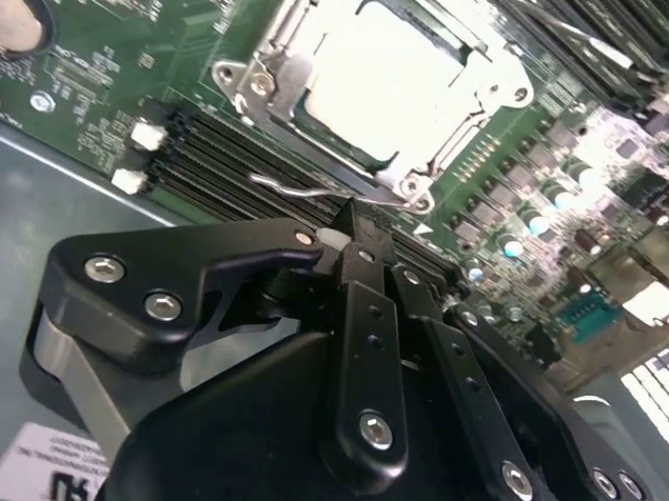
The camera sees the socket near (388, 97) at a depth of 15.0cm.
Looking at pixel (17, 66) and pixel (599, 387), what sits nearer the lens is pixel (17, 66).
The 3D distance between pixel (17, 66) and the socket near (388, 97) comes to 13.5cm.
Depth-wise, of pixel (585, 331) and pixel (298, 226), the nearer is pixel (298, 226).
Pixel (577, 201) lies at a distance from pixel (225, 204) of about 15.5cm.
